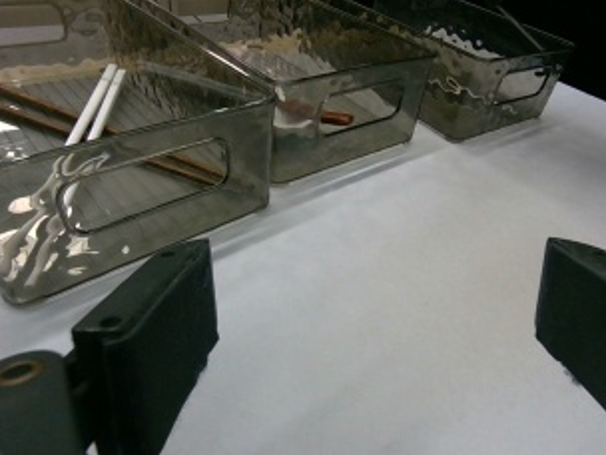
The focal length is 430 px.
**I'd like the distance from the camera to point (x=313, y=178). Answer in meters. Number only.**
0.320

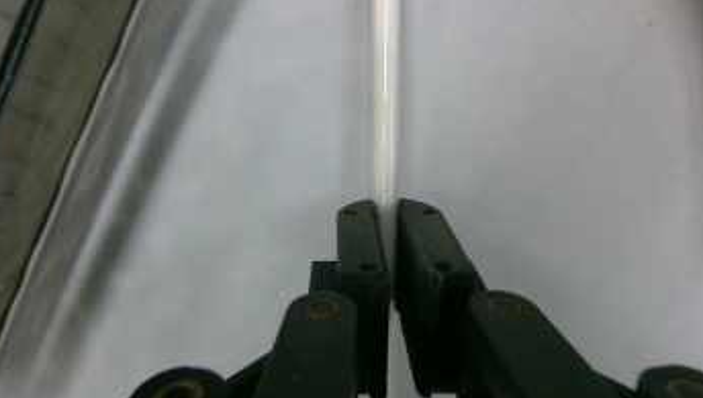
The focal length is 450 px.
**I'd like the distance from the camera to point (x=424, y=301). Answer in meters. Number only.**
0.074

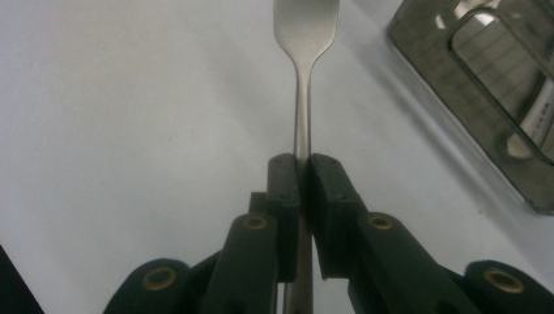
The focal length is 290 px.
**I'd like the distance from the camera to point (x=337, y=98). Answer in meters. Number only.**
0.175

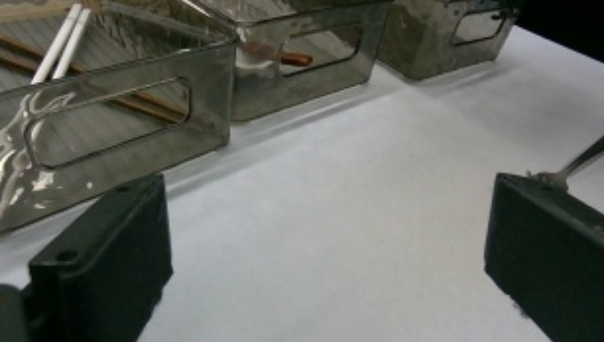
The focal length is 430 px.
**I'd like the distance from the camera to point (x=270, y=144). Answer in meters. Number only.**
0.297

